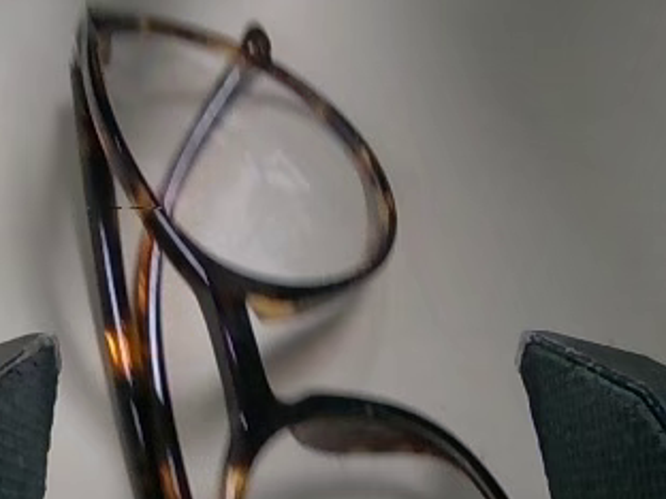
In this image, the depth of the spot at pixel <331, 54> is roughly 15.4 cm.
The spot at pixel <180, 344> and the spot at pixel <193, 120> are 4.2 cm apart.
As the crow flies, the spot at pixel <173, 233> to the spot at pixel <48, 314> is 2.4 cm.
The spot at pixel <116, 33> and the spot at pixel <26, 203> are 3.8 cm apart.
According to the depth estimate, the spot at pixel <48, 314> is 12.6 cm from the camera.
